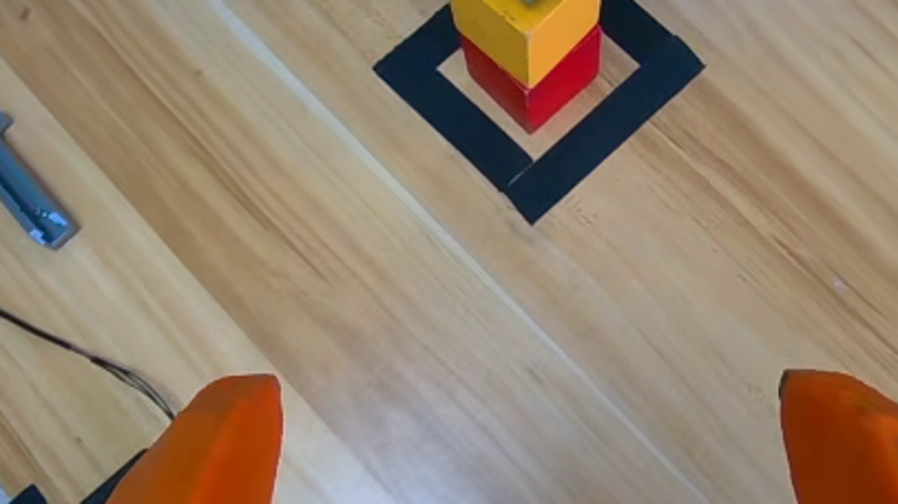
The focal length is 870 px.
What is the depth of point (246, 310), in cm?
36.9
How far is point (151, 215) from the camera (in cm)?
37.9
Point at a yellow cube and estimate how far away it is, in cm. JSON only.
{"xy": [529, 38], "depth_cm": 29.9}
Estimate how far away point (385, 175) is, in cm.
37.4
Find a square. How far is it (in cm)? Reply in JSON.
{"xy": [666, 65], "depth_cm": 37.2}
